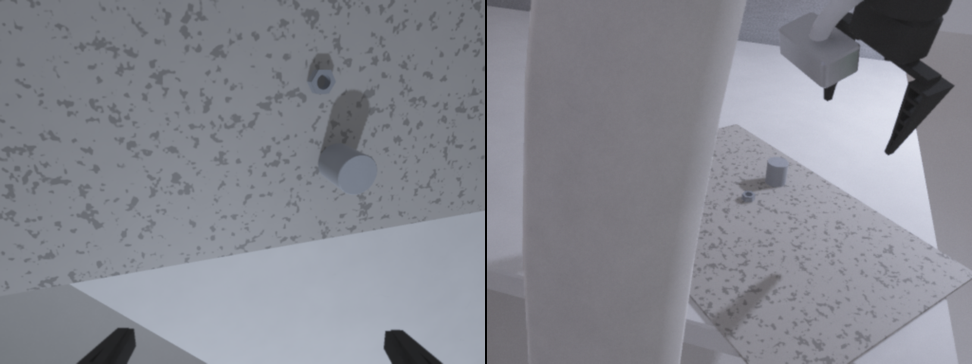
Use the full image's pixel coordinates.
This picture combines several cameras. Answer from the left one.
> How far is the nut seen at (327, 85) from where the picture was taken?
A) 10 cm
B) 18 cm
B) 18 cm
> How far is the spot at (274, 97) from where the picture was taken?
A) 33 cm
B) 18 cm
B) 18 cm
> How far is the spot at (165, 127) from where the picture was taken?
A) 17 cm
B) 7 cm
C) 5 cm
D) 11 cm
A) 17 cm
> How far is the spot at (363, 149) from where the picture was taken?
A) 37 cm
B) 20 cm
B) 20 cm
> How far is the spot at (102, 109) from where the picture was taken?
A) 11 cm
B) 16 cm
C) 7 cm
B) 16 cm
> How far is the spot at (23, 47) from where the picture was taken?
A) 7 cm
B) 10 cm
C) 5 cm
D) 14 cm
D) 14 cm
